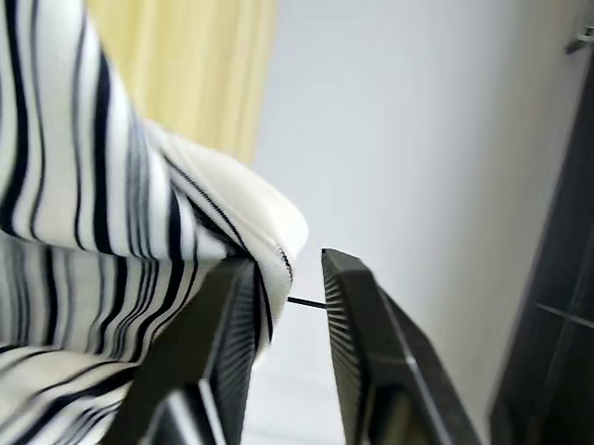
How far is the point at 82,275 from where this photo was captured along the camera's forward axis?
0.10 meters

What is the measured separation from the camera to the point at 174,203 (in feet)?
0.27

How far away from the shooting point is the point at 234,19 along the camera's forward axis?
1.490ft

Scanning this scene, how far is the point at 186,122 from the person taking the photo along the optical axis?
346 mm

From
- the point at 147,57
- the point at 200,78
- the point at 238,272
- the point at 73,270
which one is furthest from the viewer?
the point at 200,78

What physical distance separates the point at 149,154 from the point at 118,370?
0.222 feet

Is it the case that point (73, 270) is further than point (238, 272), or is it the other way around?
point (73, 270)

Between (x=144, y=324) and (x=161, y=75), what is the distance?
27.4 cm

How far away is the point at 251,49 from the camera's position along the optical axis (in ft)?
1.78

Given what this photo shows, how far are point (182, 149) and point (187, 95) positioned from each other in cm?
31.0

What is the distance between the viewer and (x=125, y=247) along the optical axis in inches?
3.39

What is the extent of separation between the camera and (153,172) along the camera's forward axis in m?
0.08

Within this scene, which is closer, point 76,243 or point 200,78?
point 76,243

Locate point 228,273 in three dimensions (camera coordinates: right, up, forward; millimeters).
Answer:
(-17, -9, 72)

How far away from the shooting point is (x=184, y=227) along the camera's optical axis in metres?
0.09

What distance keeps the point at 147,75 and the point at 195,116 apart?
0.12m

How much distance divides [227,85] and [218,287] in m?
0.50

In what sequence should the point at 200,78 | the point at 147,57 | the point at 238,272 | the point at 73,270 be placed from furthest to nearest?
1. the point at 200,78
2. the point at 147,57
3. the point at 73,270
4. the point at 238,272

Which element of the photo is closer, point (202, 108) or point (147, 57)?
point (147, 57)

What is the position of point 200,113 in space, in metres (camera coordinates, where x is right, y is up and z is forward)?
(-0.130, 0.170, 0.382)

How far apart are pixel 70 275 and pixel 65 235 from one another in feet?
0.08

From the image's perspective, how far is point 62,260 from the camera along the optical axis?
0.10m

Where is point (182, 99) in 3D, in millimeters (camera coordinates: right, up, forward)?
(-133, 163, 329)
